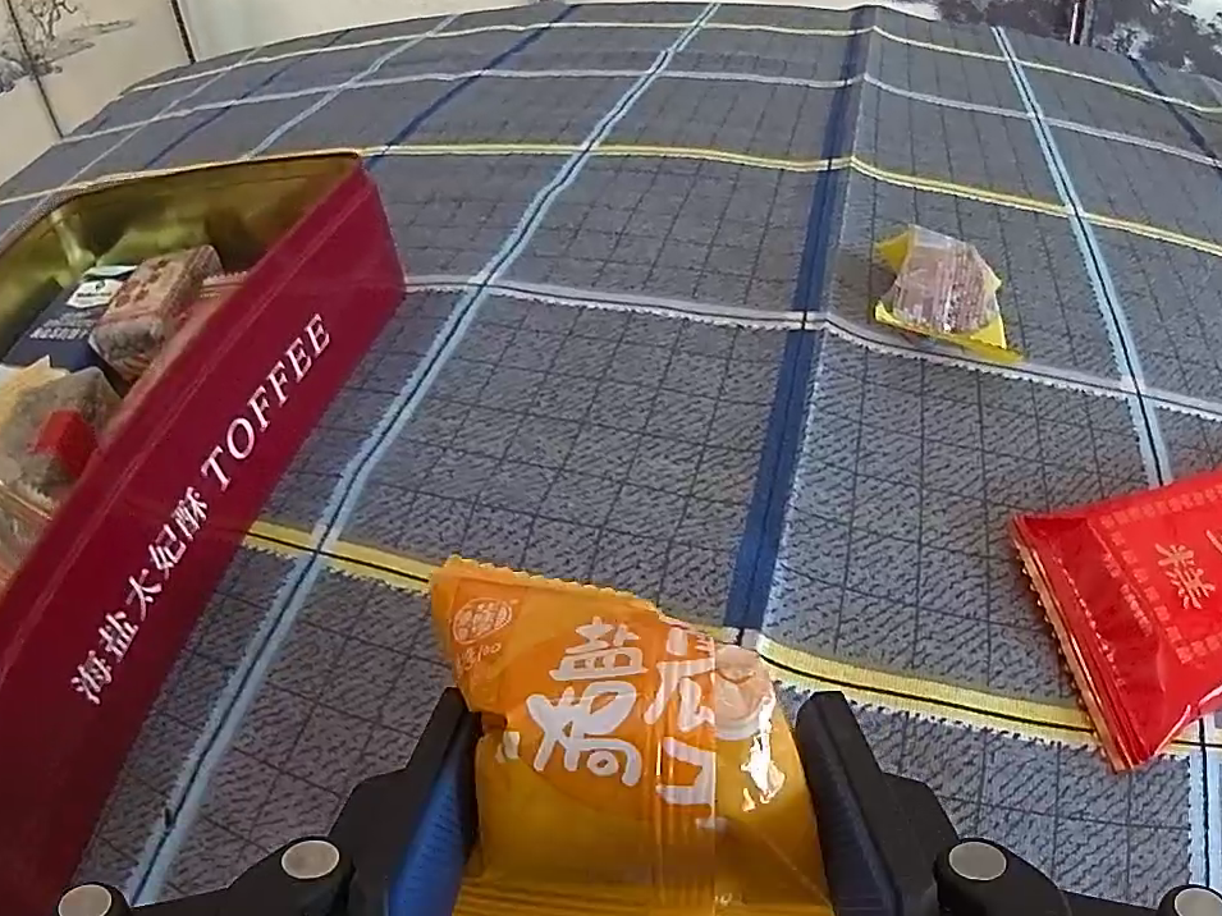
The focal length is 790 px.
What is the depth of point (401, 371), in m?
0.225
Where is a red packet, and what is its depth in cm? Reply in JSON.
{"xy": [1200, 586], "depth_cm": 13.9}
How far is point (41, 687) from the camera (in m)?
0.122
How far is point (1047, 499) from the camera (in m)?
0.174
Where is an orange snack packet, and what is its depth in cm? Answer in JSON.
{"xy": [646, 811], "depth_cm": 9.3}
